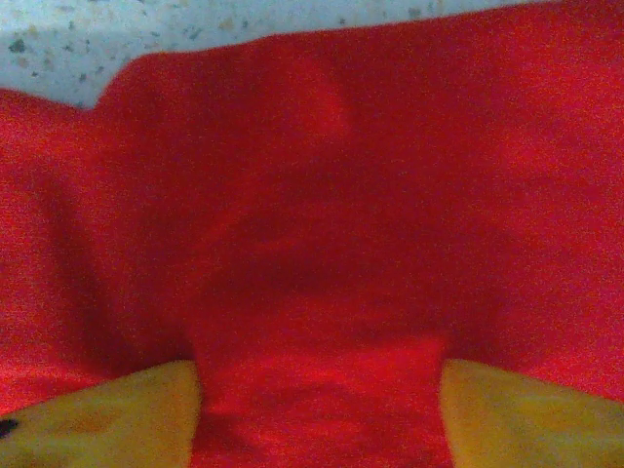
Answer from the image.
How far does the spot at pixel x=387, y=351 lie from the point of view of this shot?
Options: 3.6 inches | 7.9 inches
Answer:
3.6 inches
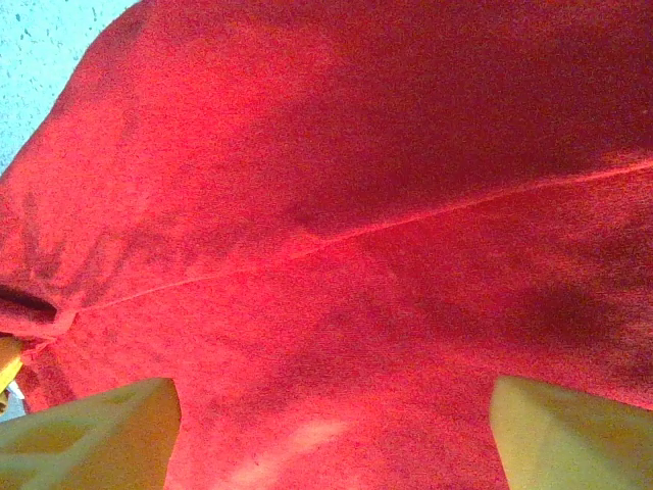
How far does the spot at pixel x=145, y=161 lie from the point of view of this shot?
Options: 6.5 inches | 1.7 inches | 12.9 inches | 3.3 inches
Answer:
6.5 inches
